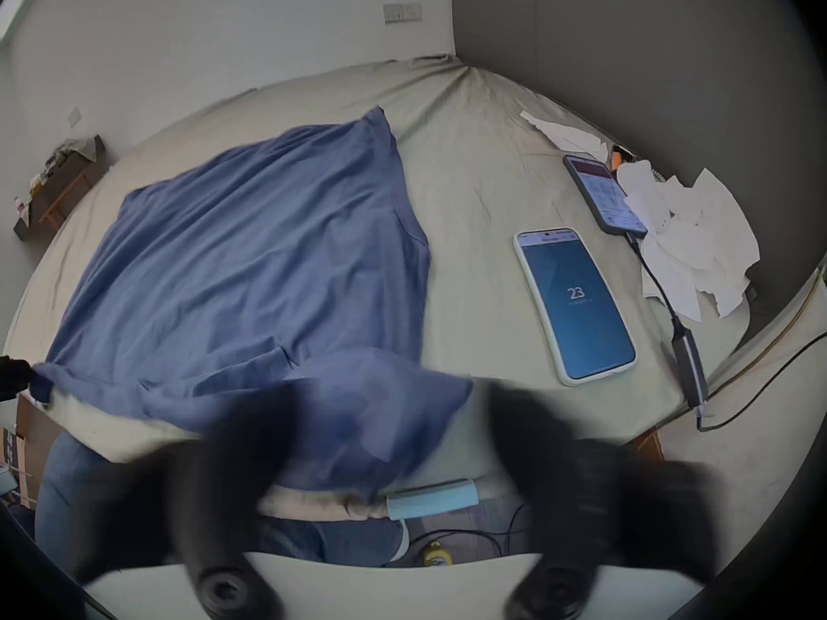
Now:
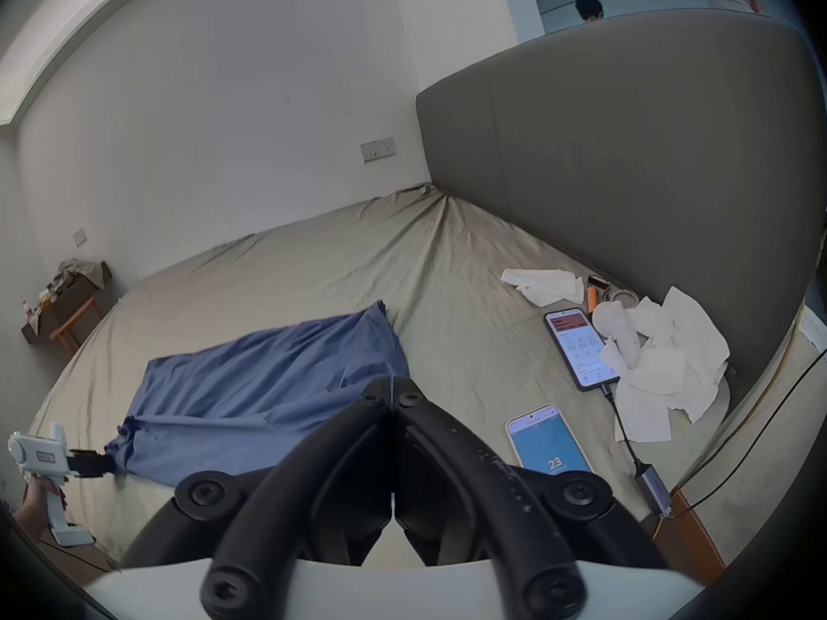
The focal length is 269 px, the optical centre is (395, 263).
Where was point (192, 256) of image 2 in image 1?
[189, 114]
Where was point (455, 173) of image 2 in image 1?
[483, 44]
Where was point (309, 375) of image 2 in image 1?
[287, 172]
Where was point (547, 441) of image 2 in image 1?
[566, 266]
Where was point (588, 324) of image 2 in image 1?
[612, 178]
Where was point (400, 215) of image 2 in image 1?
[416, 71]
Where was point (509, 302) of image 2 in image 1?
[526, 138]
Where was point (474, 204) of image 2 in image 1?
[498, 74]
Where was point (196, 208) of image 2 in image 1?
[197, 64]
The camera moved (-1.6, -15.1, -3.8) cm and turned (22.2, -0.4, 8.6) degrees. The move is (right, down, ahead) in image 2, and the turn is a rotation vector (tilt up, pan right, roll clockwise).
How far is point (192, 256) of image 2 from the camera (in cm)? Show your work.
In image 1: (189, 114)
Lens distortion: too large to triangulate
Depth ≈ 132.1 cm
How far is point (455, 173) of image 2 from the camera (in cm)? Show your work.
In image 1: (483, 44)
Lens distortion: too large to triangulate
Depth ≈ 104.7 cm
